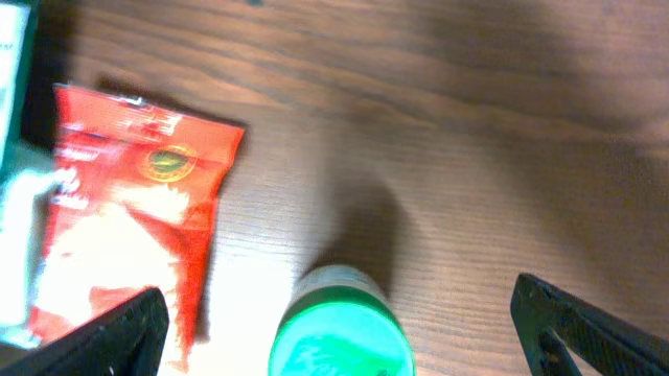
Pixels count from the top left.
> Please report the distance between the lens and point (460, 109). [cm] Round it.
23 cm
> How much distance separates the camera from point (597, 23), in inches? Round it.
9 in
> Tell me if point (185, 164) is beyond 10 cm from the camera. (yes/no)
yes
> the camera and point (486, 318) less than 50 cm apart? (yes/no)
yes
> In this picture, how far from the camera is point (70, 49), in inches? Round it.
9 in
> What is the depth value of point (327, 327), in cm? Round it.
14 cm
